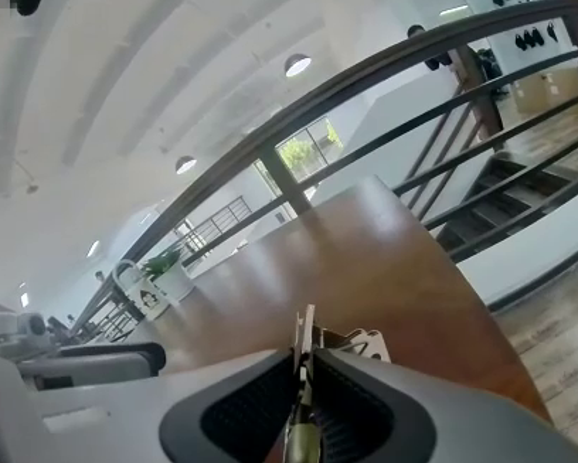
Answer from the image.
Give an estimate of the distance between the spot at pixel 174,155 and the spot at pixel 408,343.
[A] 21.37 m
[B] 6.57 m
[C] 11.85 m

B

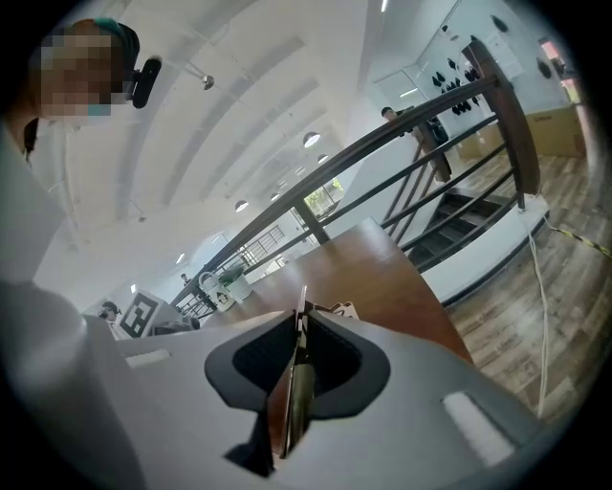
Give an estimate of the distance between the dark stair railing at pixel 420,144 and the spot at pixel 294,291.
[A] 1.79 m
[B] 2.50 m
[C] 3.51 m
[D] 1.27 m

B

